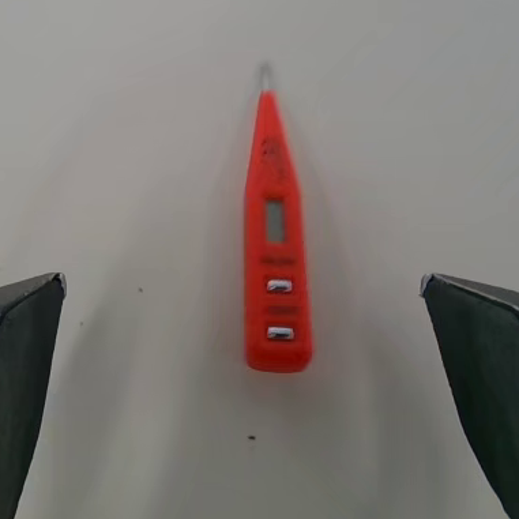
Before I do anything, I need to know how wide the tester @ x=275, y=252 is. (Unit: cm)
1.7

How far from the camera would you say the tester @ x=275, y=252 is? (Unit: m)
0.147

